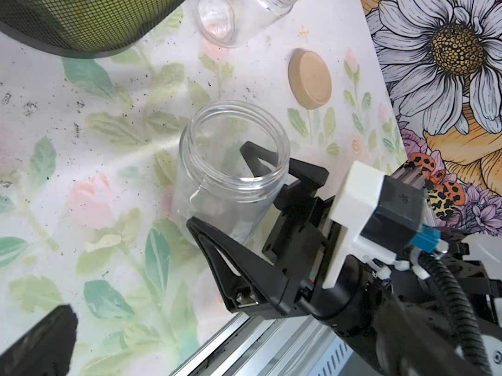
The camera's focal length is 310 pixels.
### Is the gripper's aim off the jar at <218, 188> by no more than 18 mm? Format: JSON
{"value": false}

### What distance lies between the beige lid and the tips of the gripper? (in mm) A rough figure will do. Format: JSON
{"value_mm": 419}

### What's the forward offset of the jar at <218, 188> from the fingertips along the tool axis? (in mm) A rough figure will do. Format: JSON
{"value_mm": 129}

